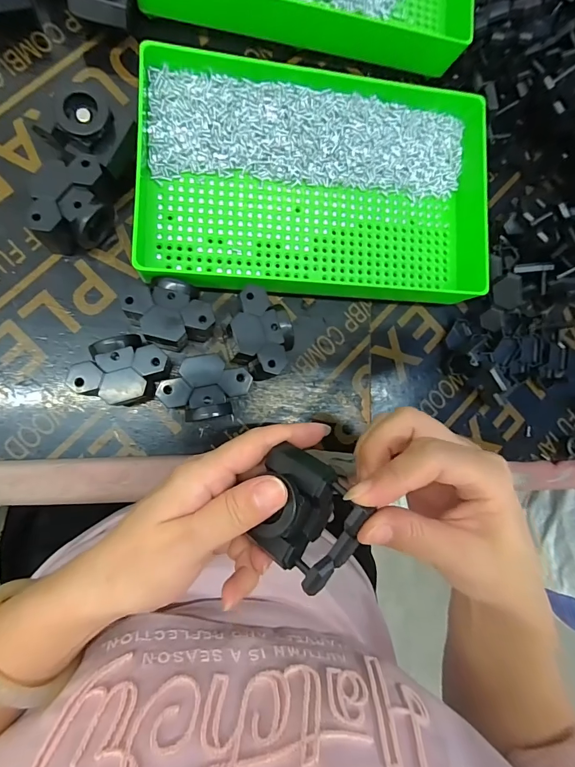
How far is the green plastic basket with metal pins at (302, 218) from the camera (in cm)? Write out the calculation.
Edge pixels: (136, 161), (487, 187)
Real size ≈ 25.0 cm
Size in the image = √((487 − 136)² + (187 − 161)²) = 352 px
Focal length ≈ 380 px
Distance from the camera = focal length × real size / size in the image = 380 × 25.0 / 352 = 27.0 cm
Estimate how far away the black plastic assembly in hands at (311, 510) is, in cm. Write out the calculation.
Edge pixels: (264, 459), (356, 551)
Real size ≈ 6.8 cm
Size in the image = √((356 − 264)² + (551 − 459)²) = 130 px
Distance from the camera = focal length × real size / size in the image = 380 × 6.8 / 130 = 19.9 cm
